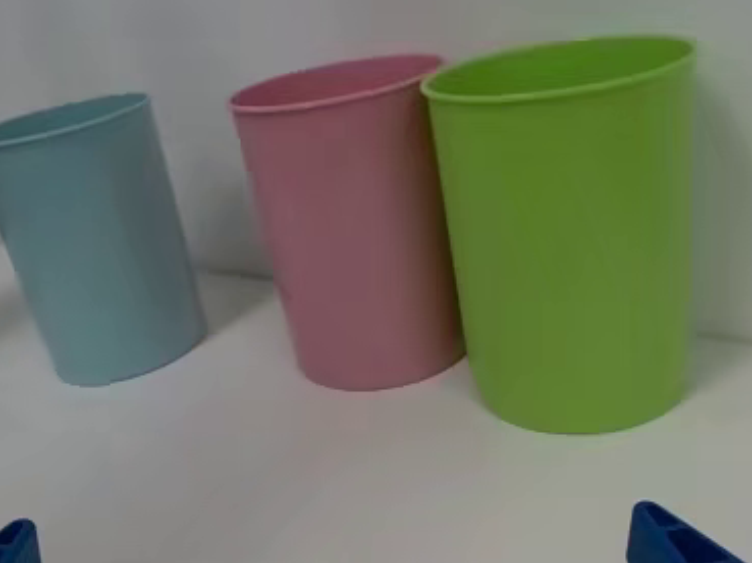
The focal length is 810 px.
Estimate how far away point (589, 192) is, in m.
0.424
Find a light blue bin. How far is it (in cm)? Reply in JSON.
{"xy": [92, 223], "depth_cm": 62.2}
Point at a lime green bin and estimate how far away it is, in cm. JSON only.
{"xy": [571, 205], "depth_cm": 42.9}
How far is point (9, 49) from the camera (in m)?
0.898
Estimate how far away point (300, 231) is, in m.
0.551
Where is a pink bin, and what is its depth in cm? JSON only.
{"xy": [347, 190], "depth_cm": 51.9}
